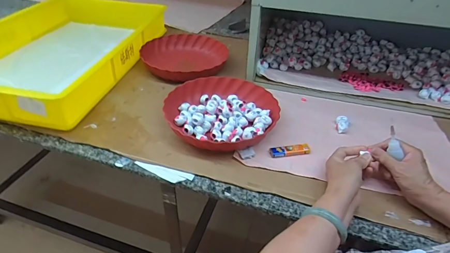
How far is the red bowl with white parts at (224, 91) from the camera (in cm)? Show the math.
Endpoints: (163, 112), (280, 112)
Real size ≈ 26.0 cm
Apparent size = 280 - 163 = 117 px
Focal length ≈ 300 px
Depth = focal length × real size / apparent size = 300 × 26.0 / 117 = 66.7 cm
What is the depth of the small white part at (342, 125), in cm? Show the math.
Endpoints: (342, 115), (342, 133)
Real size ≈ 4.0 cm
Apparent size = 133 - 115 = 18 px
Depth = focal length × real size / apparent size = 300 × 4.0 / 18 = 66.7 cm
